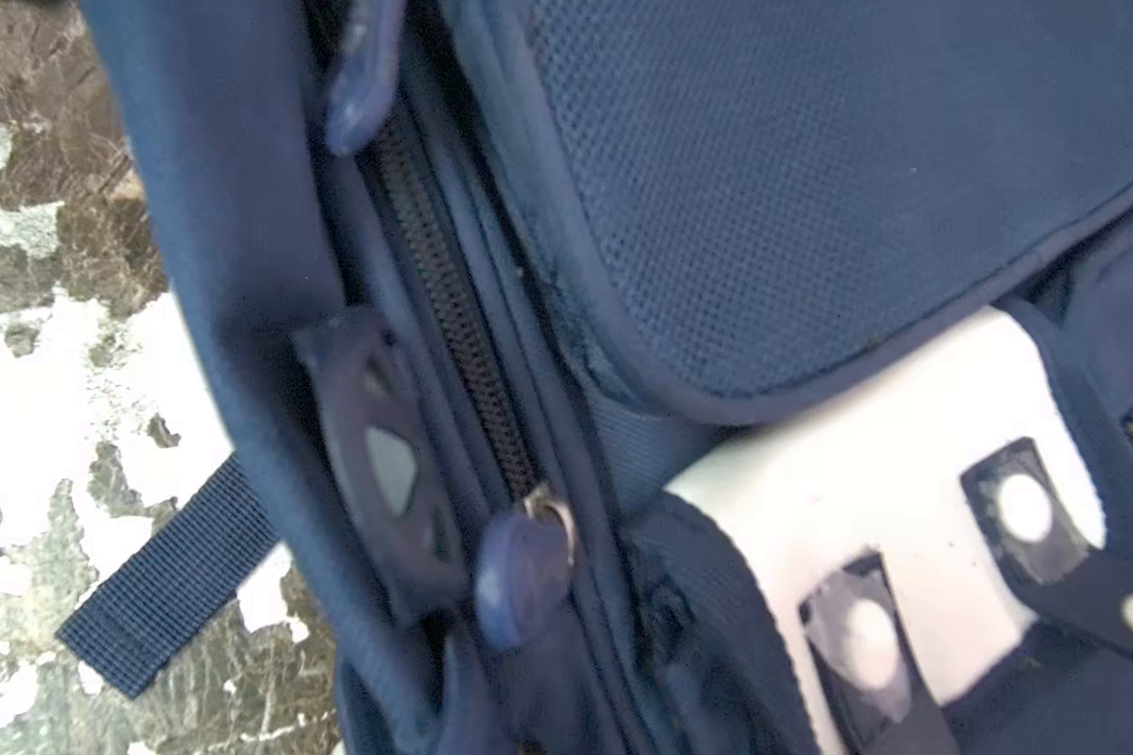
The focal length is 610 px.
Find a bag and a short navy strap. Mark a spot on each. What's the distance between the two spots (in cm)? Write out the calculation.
Bag: pixel (790, 355), depth ~ 10.8 cm
Short navy strap: pixel (147, 609), depth ~ 15.0 cm
Difference in the image plane ~ 14.8 cm
Depth difference = 15.0 - 10.8 = 4.2 cm
Distance = sqrt(difference in the image plane**2 + depth difference**2) = sqrt(14.8**2 + 4.2**2) = 15.4 cm
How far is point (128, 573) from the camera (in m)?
0.151
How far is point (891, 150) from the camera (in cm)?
12.7
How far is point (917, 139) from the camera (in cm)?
13.2
